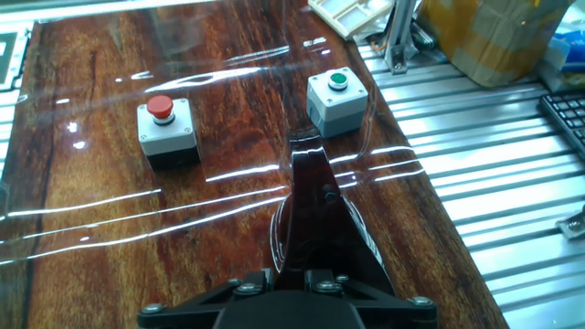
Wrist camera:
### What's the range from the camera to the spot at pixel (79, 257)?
about 52.5 cm

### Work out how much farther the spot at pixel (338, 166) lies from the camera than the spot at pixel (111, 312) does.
about 13.8 cm

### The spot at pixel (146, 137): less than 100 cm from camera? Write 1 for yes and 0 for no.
1

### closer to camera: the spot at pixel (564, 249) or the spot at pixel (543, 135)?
the spot at pixel (564, 249)

